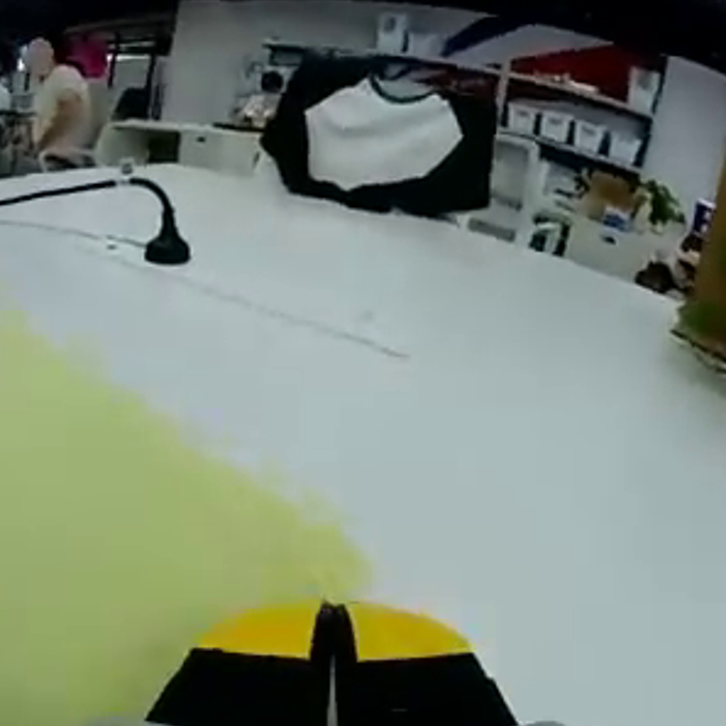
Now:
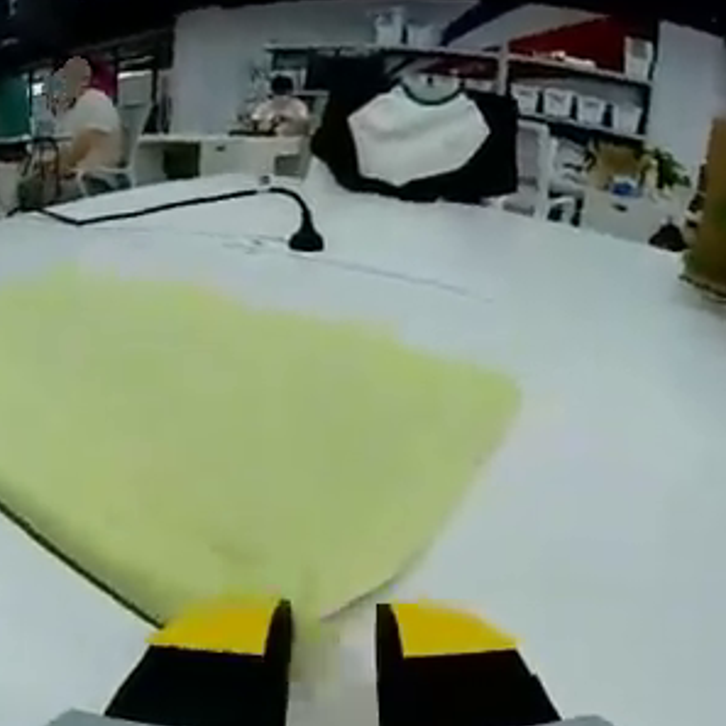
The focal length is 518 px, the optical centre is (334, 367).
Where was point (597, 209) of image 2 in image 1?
[584, 239]
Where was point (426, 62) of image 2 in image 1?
[427, 72]
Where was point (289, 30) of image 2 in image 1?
[291, 28]
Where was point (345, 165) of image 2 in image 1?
[295, 163]
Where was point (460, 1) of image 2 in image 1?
[464, 13]
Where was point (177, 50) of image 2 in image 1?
[176, 37]
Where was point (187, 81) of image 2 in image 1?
[182, 70]
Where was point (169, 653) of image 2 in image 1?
on the gripper
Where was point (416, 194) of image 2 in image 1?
[367, 202]
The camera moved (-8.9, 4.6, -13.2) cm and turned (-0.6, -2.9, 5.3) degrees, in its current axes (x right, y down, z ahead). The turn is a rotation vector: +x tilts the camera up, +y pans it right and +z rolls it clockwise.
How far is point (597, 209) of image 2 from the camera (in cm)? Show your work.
Match in image 1: (584, 239)
Lens distortion: too large to triangulate
Estimated depth ≈ 239.0 cm
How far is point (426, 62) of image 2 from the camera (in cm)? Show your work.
Match in image 1: (427, 72)
Lens distortion: too large to triangulate
Estimated depth ≈ 456.5 cm
